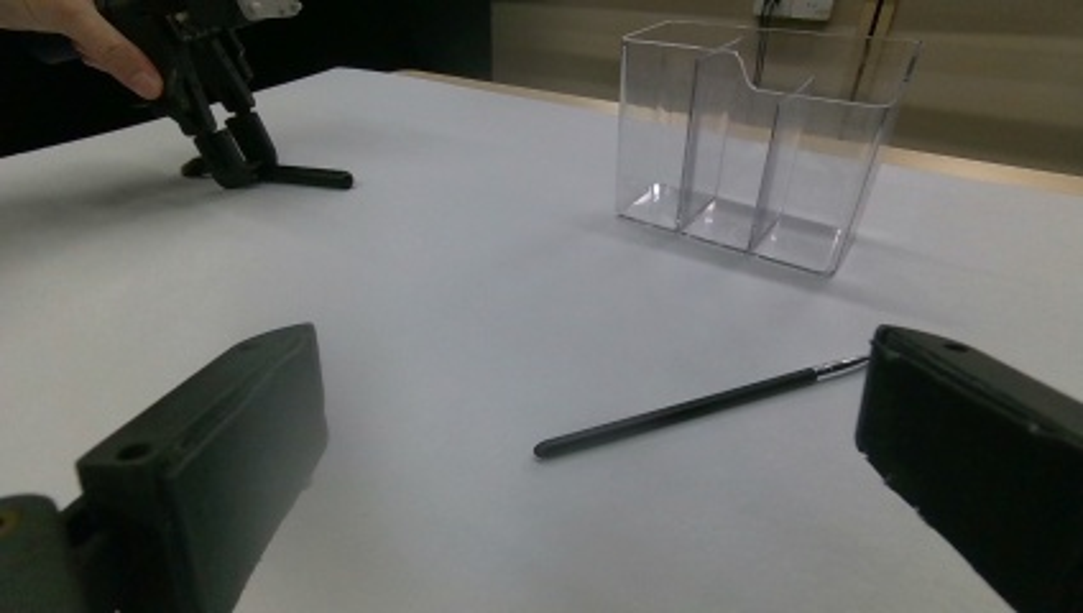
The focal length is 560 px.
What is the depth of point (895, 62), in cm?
26.3
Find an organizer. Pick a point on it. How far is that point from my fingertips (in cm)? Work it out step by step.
Where the fingertips would meet: pixel (584, 337), depth ~ 11.2 cm
Organizer: pixel (762, 108), depth ~ 25.3 cm
Forward = object depth - fingertip depth = 25.3 - 11.2 = 14.1 cm
Right of the fingertips ~ 9.3 cm
Down from the fingertips ~ -9.6 cm
Distance = sqrt(forward**2 + right**2 + down**2) = sqrt(14.1**2 + 9.3**2 + (-9.6)**2) = 19.4 cm
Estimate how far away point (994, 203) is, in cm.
33.6
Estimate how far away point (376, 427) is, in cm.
20.8
